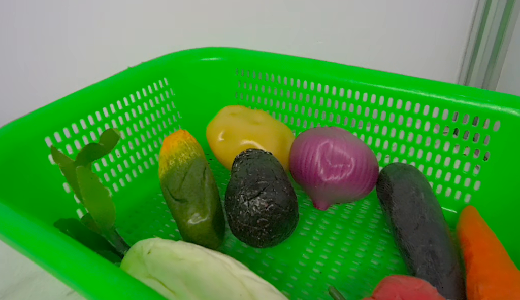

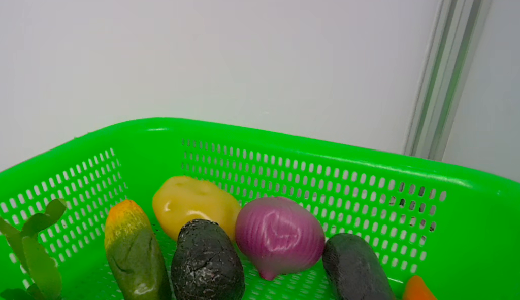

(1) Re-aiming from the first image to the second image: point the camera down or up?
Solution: up
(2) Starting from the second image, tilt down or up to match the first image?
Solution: down
